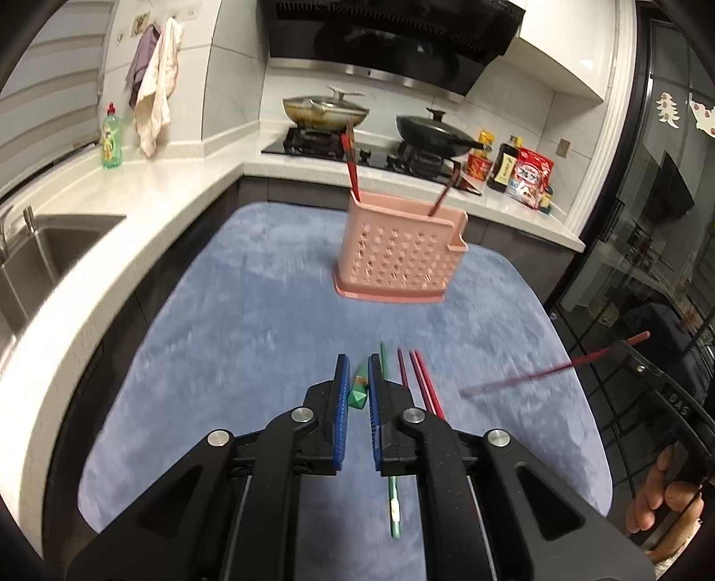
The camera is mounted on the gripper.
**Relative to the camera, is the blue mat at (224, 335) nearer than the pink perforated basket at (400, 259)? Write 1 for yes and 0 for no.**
1

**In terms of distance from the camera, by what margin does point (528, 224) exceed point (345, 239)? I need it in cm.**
43.8 cm

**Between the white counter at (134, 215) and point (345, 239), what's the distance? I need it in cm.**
39.6 cm

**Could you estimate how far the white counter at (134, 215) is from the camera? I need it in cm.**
36.4 cm

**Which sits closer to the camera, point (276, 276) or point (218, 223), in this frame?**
Point (276, 276)

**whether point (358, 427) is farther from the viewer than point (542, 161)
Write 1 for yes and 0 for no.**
0

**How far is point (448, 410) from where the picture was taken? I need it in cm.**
29.2 cm

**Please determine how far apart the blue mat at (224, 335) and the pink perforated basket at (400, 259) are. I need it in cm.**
25.5 cm

